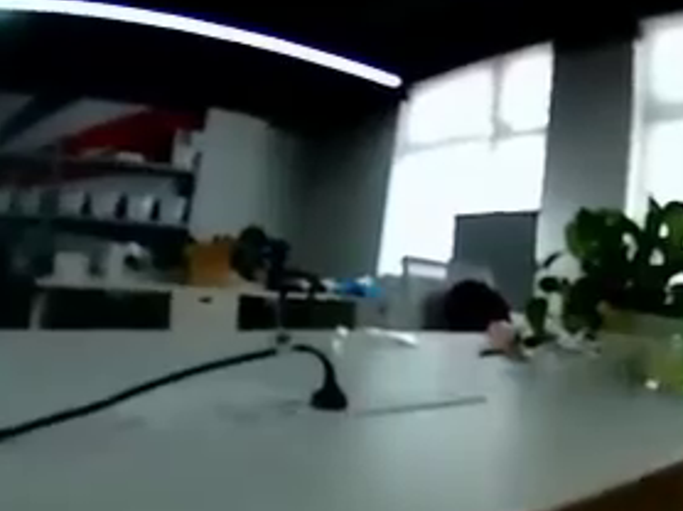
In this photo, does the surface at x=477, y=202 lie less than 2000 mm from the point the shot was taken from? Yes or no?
no
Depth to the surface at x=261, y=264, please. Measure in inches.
It's about 126.0 in away.
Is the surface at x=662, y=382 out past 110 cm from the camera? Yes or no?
no
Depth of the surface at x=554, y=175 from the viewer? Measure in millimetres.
Maybe 2989 mm.
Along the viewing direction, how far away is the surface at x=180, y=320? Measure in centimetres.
Looks like 274.1 cm.
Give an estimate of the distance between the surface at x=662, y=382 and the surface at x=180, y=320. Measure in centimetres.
247.1 cm
